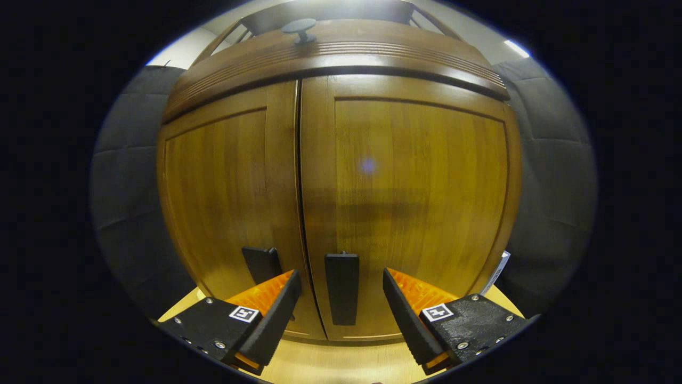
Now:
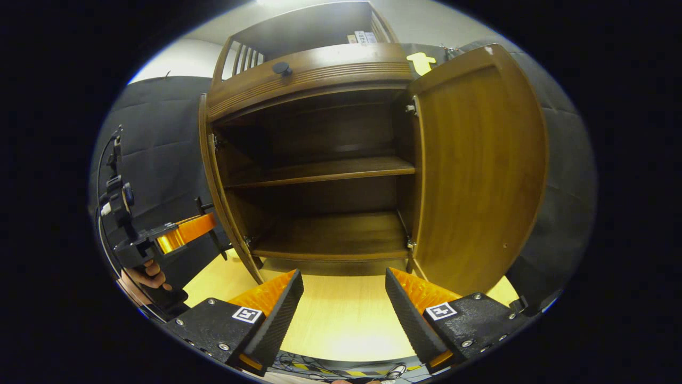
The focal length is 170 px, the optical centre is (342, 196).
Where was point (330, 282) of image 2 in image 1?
hidden
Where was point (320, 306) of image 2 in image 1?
hidden
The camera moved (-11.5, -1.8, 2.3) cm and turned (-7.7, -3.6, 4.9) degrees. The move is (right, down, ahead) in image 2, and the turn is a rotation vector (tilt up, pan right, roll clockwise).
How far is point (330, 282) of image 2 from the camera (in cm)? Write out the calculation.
Same point in image 1: hidden, so can't triangulate
Estimated depth ≈ 49.1 cm
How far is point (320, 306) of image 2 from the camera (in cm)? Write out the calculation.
Same point in image 1: hidden, so can't triangulate
Estimated depth ≈ 39.5 cm
